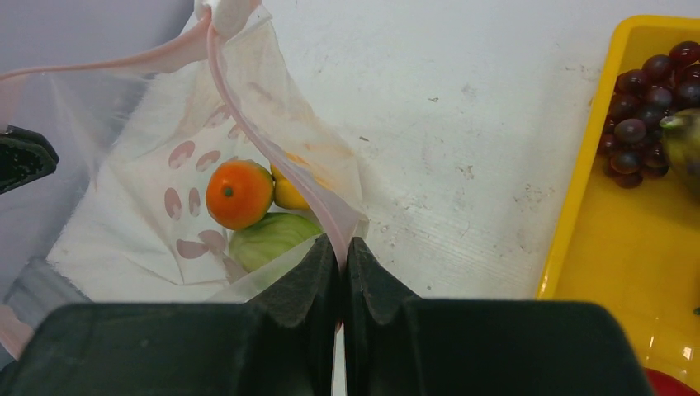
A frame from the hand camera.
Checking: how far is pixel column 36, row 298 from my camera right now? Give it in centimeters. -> 52.0
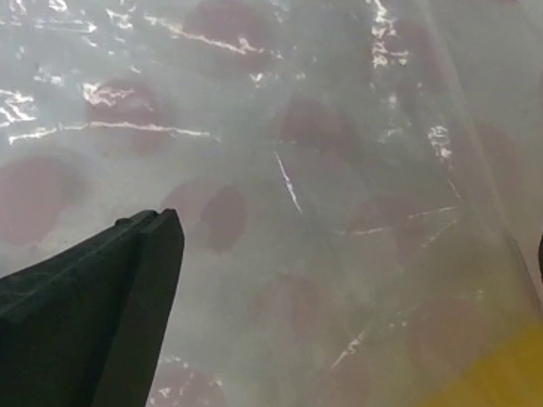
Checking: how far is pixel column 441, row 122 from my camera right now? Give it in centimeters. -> 21.5
